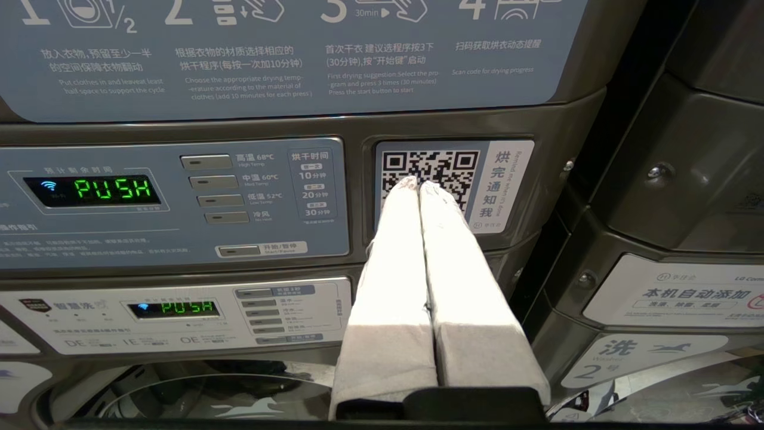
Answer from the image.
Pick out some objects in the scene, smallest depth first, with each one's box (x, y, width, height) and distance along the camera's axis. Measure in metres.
- stacked dryer machine: [0, 0, 644, 429], 0.242 m
- stacked dryer machine: [525, 0, 239, 422], 0.351 m
- grey washing machine: [0, 236, 537, 193], 0.381 m
- grey washing machine: [524, 210, 240, 194], 0.392 m

